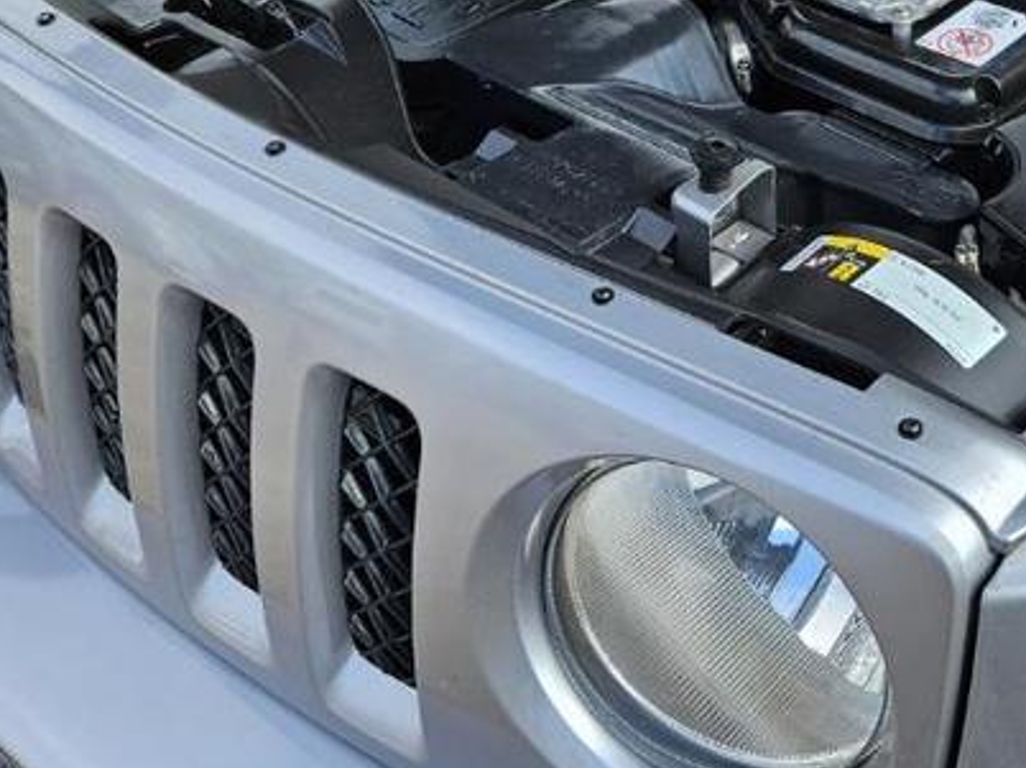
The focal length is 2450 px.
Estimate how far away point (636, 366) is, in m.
1.207
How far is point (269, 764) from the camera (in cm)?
135.9
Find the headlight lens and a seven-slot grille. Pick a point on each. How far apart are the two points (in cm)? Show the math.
Headlight lens: pixel (713, 634), depth ≈ 127.1 cm
Seven-slot grille: pixel (82, 399), depth ≈ 145.1 cm
Difference across the image ≈ 39.2 cm
Depth difference = 145.1 - 127.1 = 18.0 cm
Total distance = √(difference across the image² + depth difference²) = √(39.2² + 18.0²) = 43.1 cm
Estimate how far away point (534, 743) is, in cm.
126.5
